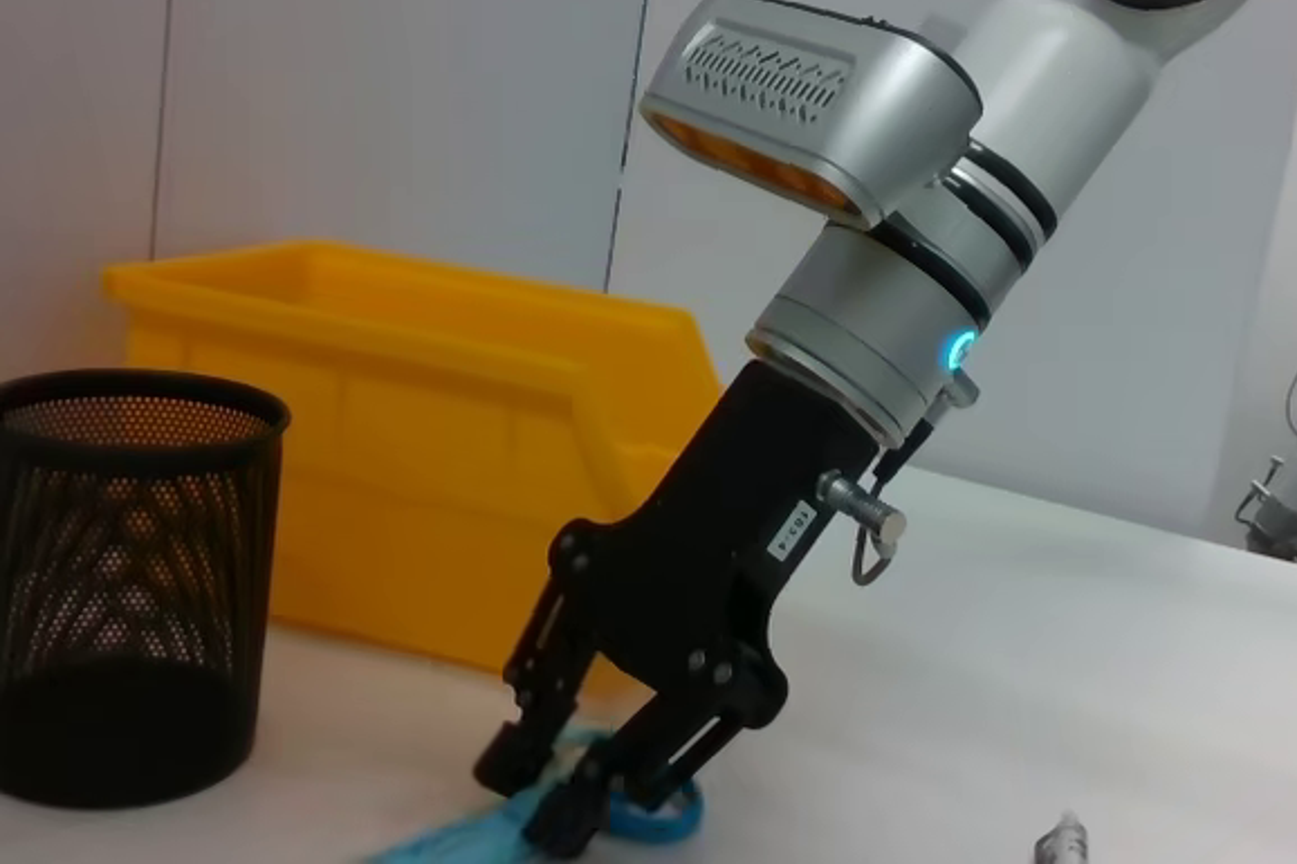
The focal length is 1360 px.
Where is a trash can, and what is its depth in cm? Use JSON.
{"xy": [138, 472], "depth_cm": 36.0}
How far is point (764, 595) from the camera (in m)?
0.369
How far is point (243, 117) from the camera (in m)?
0.583
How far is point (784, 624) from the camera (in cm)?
57.5
